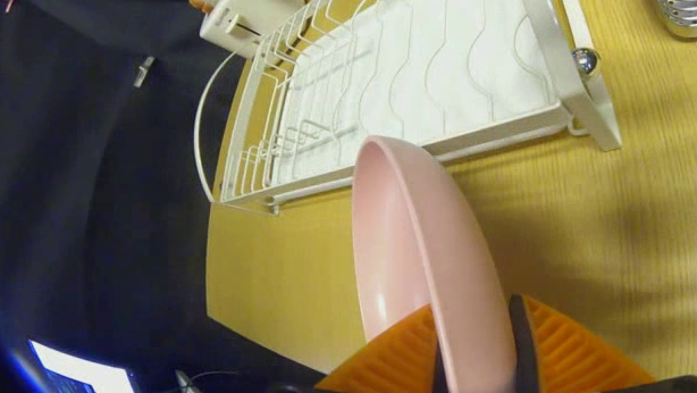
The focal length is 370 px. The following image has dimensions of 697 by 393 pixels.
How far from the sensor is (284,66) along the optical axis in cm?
54.2

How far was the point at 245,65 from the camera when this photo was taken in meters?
0.740

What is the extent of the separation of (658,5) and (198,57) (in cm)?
110.0

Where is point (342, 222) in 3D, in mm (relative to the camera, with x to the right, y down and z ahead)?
(-7, 28, 359)

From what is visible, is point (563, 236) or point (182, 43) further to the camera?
point (182, 43)

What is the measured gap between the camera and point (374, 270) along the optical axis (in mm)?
251

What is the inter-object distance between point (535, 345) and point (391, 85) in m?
0.298

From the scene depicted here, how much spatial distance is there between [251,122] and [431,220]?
0.543m

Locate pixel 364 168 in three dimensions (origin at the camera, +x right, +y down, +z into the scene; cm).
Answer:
(0.9, -1.8, 21.4)

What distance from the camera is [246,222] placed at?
536 mm

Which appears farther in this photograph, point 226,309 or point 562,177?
point 226,309

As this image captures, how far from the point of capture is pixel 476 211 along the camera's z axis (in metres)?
0.248

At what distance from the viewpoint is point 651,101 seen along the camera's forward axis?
0.510 feet

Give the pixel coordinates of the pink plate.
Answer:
[421, 253]

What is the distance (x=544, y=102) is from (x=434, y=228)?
0.533 ft

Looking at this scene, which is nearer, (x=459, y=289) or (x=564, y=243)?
(x=459, y=289)

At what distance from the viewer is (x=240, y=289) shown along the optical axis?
53.1 centimetres

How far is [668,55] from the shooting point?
0.484 ft
